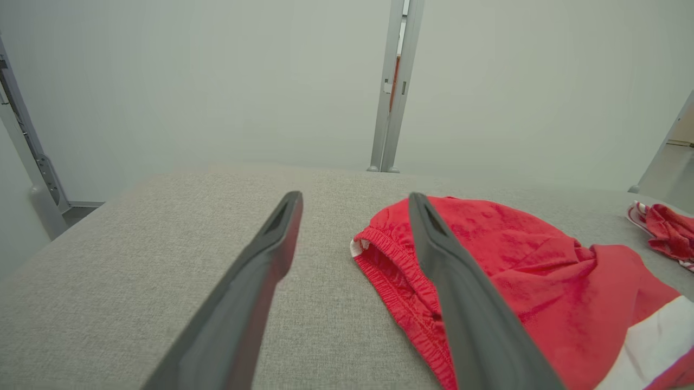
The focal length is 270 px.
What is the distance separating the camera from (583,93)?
0.753 m

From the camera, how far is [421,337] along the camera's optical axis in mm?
200

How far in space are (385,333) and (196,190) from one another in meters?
0.331

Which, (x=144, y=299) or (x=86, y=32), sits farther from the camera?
(x=86, y=32)

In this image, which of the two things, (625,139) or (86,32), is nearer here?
(86,32)

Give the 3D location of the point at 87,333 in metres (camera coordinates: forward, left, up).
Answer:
(0.196, 0.205, -0.117)

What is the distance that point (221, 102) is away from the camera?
0.725 m

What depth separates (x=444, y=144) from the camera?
2.673 feet

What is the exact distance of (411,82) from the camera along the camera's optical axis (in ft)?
2.382

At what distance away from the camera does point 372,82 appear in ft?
2.377

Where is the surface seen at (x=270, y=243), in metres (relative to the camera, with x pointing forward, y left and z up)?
(0.080, 0.023, -0.017)

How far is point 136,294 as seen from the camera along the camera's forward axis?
22.9cm

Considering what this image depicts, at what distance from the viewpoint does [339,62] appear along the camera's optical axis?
2.282 ft

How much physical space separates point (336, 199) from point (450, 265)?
1.034ft

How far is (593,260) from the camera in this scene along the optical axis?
0.817ft

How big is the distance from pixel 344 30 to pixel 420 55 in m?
0.209

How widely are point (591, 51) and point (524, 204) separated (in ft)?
2.079

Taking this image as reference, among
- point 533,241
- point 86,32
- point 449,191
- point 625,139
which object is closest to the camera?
point 533,241

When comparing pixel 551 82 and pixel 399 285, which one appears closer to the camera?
pixel 399 285

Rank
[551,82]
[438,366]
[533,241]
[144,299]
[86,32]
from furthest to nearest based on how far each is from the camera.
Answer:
[551,82] → [86,32] → [533,241] → [144,299] → [438,366]

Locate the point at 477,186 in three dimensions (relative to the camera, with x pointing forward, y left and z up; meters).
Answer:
(0.483, -0.242, 0.001)

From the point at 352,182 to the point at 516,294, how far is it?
0.282 metres

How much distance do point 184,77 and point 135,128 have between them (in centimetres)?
21.9
